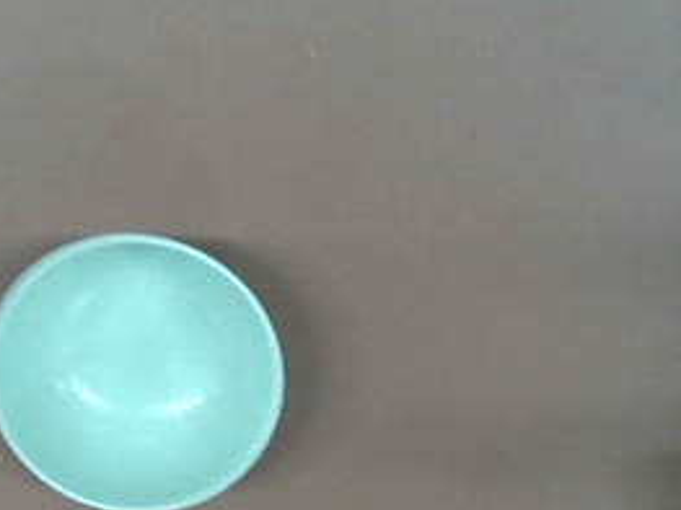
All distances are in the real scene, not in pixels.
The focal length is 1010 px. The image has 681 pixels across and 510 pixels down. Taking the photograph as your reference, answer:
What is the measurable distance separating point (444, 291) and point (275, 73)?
133 mm

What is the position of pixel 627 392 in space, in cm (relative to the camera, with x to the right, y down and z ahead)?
(14.5, 7.1, 52.6)

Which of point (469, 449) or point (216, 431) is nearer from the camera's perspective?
point (216, 431)

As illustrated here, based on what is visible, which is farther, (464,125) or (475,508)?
(475,508)

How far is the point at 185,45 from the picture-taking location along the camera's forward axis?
0.47 m

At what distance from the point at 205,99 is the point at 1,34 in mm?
98

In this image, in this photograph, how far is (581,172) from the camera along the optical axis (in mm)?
498

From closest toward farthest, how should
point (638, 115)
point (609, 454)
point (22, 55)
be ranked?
1. point (22, 55)
2. point (638, 115)
3. point (609, 454)

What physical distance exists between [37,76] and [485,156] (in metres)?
0.21

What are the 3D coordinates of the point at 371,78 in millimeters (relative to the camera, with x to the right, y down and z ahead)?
(13, -80, 480)

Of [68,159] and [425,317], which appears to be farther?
[425,317]

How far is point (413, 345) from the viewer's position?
20.11 inches

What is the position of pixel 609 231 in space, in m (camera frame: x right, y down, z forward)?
(0.128, -0.010, 0.506)

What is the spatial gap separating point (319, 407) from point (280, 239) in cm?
9.0

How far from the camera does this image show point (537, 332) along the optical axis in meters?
0.52

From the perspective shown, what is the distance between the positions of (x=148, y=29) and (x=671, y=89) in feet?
0.79

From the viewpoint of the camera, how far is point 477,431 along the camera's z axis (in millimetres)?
524

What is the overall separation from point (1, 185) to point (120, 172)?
0.06 meters

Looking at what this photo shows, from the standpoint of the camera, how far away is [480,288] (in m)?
0.51

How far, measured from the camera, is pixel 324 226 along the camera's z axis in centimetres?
49.3

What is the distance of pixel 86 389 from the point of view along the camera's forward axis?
0.49m

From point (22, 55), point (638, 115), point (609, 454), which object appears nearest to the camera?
point (22, 55)

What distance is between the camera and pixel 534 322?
20.21 inches
